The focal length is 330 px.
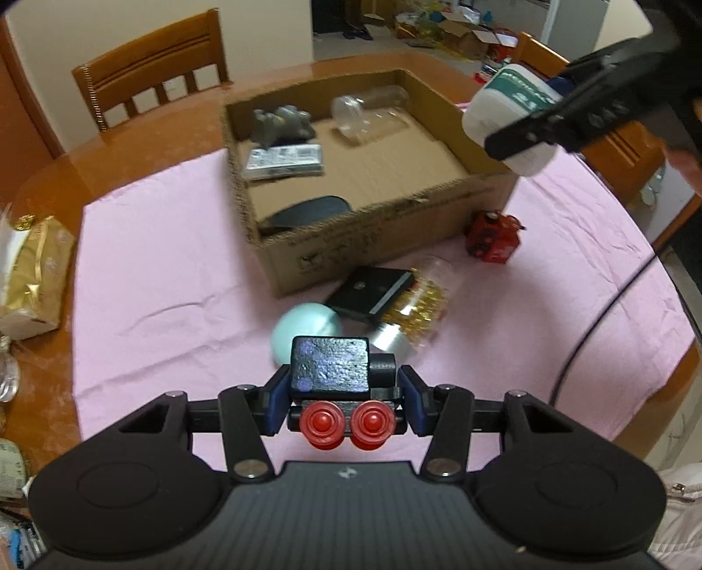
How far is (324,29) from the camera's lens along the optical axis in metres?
2.716

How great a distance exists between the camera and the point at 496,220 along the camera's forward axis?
0.268 m

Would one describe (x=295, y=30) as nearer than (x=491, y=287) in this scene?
No

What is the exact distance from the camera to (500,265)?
30.3 centimetres

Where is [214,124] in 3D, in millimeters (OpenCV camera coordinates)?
(-204, -261, 424)

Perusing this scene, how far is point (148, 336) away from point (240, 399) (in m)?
0.223

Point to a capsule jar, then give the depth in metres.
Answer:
(410,314), 0.236 metres

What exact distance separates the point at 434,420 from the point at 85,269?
1.304 feet

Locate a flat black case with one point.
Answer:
[373, 291]

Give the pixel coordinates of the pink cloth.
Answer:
(166, 272)

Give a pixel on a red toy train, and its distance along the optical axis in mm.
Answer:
[493, 236], 272 mm

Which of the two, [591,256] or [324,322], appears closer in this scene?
[324,322]

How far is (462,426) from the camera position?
77mm

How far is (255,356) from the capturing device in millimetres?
256

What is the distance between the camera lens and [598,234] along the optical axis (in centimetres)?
32.2

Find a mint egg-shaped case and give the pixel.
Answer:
(304, 330)

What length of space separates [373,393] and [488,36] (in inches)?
136.30

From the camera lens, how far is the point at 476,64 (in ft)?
7.644

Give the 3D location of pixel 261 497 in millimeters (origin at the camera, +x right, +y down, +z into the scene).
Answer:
(-16, 37, 50)

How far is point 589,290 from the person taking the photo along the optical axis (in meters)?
0.289

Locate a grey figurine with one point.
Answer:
[283, 125]

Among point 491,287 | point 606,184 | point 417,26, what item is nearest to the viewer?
point 491,287

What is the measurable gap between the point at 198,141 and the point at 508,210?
16.82 inches
